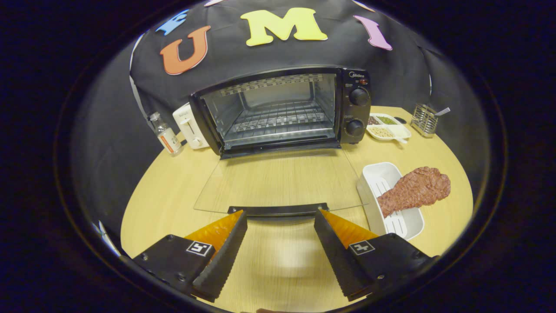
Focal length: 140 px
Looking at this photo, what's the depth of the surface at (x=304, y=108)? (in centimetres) 40.1 centimetres.
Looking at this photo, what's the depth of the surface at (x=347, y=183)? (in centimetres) 22.9 centimetres.
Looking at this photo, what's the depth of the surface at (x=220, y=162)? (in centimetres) 32.4 centimetres.
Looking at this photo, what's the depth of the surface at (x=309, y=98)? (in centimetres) 41.5 centimetres.
